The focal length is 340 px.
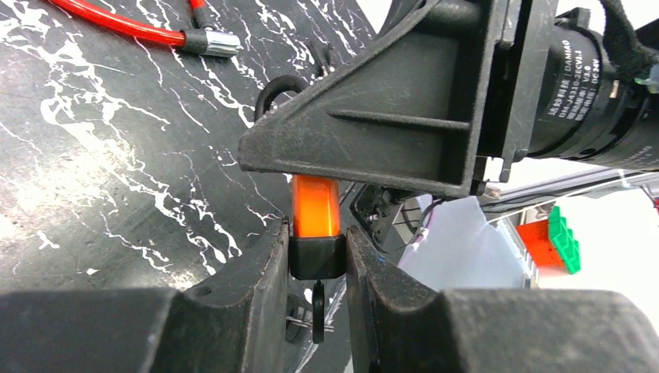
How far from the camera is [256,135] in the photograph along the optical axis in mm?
117

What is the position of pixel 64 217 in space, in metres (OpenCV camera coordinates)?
(-0.185, 0.020, 0.237)

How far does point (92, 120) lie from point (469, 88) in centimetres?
28.0

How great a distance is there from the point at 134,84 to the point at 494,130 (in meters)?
0.30

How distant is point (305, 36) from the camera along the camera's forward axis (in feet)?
1.58

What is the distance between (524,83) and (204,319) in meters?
0.13

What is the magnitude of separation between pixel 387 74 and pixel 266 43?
0.35m

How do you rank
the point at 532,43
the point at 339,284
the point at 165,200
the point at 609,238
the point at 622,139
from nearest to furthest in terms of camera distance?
the point at 532,43
the point at 622,139
the point at 165,200
the point at 339,284
the point at 609,238

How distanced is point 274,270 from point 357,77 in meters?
0.07

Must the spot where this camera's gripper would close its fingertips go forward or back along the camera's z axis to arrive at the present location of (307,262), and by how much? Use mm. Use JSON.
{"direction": "back", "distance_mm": 22}

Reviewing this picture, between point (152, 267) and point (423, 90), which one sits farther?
point (152, 267)

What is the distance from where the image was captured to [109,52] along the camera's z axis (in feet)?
0.95

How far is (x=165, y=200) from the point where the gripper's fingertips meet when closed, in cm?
19.3

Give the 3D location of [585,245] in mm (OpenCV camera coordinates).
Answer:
(2034, 436, 2574)

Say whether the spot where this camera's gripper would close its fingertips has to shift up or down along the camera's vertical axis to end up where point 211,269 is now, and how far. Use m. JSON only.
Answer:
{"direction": "down", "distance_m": 0.053}

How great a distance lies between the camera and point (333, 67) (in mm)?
495

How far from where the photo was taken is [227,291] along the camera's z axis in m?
0.07

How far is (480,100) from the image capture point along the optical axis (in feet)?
0.37

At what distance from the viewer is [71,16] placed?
0.28 meters

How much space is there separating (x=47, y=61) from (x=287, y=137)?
25.4cm

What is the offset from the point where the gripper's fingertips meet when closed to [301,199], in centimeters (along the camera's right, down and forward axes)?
(-0.6, -1.4, -2.1)

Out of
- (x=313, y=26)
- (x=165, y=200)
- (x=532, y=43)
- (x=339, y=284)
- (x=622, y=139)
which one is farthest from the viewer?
(x=313, y=26)

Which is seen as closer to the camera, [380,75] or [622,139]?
[380,75]

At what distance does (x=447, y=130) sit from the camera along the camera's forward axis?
4.65 inches

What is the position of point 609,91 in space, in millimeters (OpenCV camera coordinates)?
(117, -40, 136)

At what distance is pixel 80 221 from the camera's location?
24.3cm

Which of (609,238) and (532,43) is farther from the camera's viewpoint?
(609,238)
